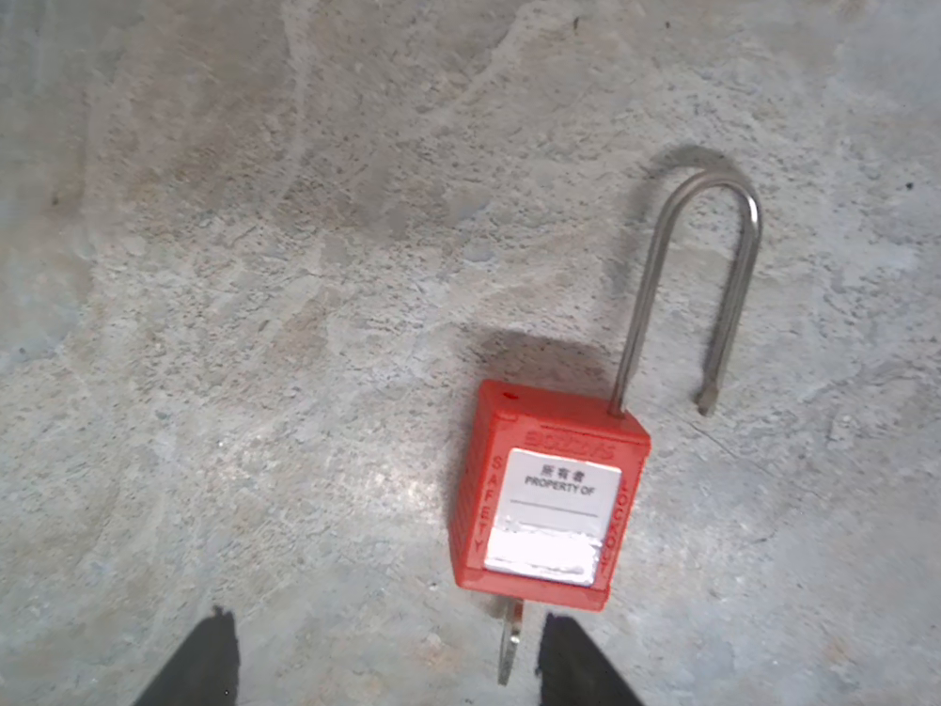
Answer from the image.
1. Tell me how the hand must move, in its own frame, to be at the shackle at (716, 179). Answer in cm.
The gripper should go 8.1 cm right, 4.1 cm up and 8.3 cm forward.
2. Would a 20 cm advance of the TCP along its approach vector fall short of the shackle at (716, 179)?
No.
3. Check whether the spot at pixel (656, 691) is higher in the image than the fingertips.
No.
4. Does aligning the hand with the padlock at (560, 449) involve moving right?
Yes.
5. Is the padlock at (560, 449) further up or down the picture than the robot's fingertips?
In the picture, the padlock at (560, 449) appears further up.
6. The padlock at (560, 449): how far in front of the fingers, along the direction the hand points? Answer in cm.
5.4 cm forward.
